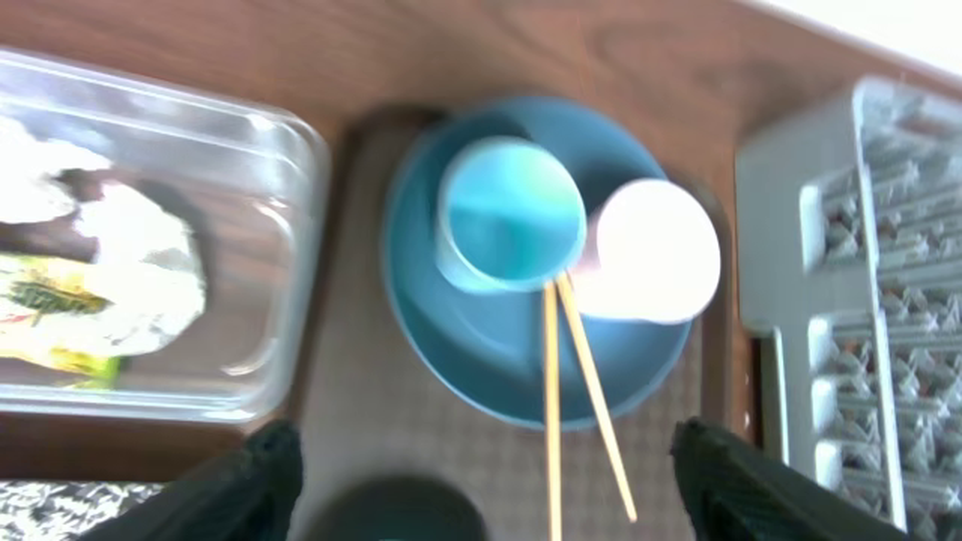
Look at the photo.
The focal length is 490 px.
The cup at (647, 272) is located 19.3 centimeters from the end effector's fingertips.
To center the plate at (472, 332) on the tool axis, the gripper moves 0.7 centimeters to the left and 10.2 centimeters down.
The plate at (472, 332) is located 22.1 centimeters from the end effector's fingertips.
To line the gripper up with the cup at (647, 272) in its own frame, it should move 8.8 centimeters to the right and 4.4 centimeters down.
